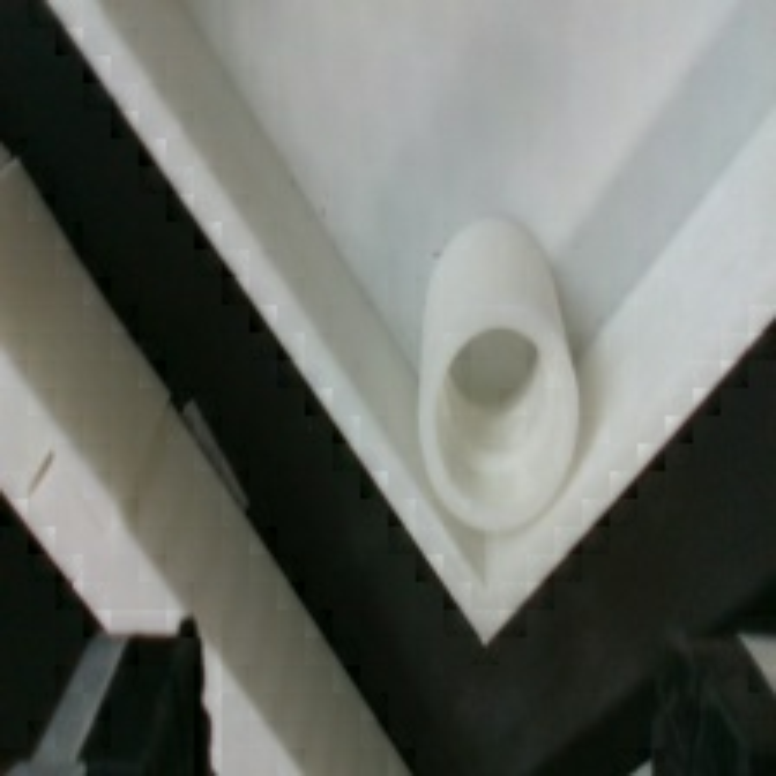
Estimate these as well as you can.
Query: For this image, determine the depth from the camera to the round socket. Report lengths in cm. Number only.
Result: 13.4
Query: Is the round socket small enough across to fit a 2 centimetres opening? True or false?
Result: False
